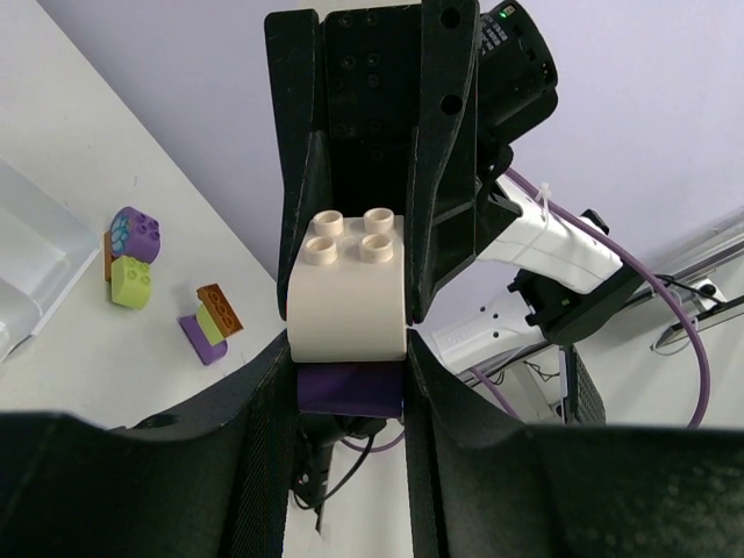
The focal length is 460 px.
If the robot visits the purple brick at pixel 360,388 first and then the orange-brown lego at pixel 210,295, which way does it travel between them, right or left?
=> left
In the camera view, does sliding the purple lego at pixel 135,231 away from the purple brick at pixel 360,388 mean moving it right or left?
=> left
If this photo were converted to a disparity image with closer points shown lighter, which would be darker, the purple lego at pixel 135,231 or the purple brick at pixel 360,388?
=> the purple lego
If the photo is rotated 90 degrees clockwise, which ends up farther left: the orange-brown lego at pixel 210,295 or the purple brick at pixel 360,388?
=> the purple brick
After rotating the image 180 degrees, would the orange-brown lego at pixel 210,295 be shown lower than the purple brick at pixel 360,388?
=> yes
